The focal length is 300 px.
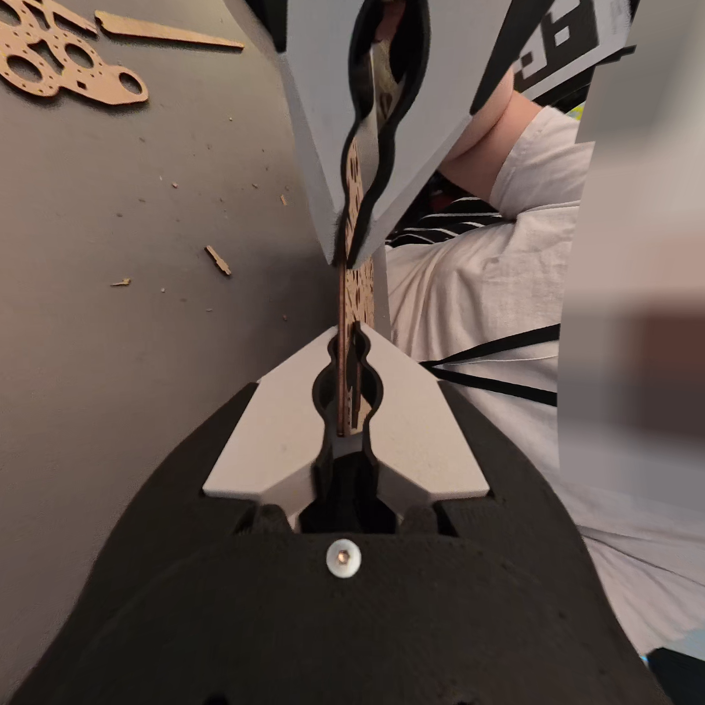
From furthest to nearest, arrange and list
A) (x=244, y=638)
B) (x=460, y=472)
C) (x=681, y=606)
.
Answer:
(x=681, y=606)
(x=460, y=472)
(x=244, y=638)

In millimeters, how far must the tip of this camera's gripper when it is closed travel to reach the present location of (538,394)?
249

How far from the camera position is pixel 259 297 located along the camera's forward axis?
204mm

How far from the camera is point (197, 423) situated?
161 mm

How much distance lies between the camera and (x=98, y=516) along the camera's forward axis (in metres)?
0.125

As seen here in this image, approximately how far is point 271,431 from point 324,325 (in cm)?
17.8

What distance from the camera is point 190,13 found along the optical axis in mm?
191

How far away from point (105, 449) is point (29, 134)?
137mm

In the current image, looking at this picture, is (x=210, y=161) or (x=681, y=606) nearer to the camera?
(x=210, y=161)

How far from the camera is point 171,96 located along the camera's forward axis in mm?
175

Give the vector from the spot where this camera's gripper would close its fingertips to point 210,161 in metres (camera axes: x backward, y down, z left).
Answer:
(-0.036, -0.107, 0.090)

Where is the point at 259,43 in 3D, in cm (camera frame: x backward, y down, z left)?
(-23.5, -24.6, 7.4)

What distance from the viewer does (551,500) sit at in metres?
0.062

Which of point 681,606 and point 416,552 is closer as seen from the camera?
point 416,552

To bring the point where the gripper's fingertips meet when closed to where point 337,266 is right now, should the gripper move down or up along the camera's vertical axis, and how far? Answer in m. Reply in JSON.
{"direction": "up", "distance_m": 0.022}

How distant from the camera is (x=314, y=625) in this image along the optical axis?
1.70 inches

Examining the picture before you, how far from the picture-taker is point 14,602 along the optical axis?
10.5 cm

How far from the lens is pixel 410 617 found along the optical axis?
44 mm

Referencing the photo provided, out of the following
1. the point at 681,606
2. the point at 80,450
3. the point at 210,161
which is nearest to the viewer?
the point at 80,450

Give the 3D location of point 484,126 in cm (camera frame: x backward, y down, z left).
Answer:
(-31.4, -24.0, -14.0)

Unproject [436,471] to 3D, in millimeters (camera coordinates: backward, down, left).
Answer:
(-68, 27, -19)

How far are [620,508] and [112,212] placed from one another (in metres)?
0.428

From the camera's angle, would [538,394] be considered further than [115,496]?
Yes

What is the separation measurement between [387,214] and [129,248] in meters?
0.130

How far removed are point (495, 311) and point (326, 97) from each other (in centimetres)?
29.8

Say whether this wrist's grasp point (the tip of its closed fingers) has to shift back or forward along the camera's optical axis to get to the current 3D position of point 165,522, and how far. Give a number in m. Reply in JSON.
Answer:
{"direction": "back", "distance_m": 0.094}

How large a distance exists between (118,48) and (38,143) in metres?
0.077
